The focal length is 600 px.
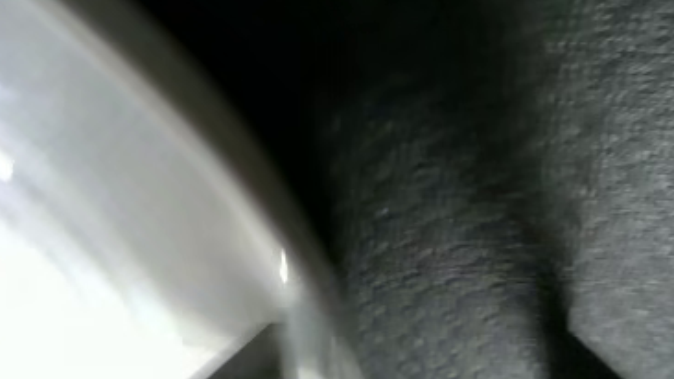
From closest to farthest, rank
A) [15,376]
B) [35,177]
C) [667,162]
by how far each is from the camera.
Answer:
[667,162], [35,177], [15,376]

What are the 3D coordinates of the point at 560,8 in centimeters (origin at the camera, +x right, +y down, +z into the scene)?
(2.5, -2.0, 6.4)

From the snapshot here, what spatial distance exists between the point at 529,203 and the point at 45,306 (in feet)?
0.275

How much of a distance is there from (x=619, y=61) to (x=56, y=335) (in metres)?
0.104

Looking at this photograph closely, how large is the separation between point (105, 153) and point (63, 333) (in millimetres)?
41

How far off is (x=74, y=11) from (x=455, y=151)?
5.2 cm

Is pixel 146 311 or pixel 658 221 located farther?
pixel 146 311

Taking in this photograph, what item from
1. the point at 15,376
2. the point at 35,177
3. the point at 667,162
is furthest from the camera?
the point at 15,376

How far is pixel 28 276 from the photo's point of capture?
0.353 feet

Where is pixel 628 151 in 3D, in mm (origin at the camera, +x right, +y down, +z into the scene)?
(38, -5, 73)

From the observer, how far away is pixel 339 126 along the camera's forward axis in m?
0.081

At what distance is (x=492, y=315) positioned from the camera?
0.310 ft

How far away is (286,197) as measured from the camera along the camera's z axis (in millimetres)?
91

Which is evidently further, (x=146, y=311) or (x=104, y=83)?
(x=146, y=311)

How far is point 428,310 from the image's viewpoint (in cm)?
10.0

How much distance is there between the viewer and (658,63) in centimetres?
6.5

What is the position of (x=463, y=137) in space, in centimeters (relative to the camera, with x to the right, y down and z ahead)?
(1.6, -0.7, 7.6)

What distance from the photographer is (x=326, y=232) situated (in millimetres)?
94

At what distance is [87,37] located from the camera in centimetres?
8.1

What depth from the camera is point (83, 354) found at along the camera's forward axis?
116mm

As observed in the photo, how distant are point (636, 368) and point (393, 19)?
0.072 m

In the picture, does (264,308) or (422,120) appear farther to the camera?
(264,308)

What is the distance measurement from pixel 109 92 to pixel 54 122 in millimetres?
11
